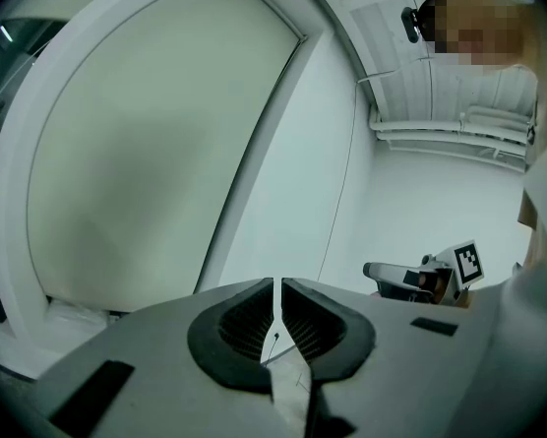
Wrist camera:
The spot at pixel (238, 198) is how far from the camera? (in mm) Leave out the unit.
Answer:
625
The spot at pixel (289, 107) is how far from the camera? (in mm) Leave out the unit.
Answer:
578
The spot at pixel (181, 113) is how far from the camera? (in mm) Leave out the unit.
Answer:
451
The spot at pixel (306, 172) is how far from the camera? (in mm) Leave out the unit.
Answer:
760
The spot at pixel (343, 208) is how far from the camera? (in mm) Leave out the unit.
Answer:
1182
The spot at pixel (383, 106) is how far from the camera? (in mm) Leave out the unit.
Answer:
1108
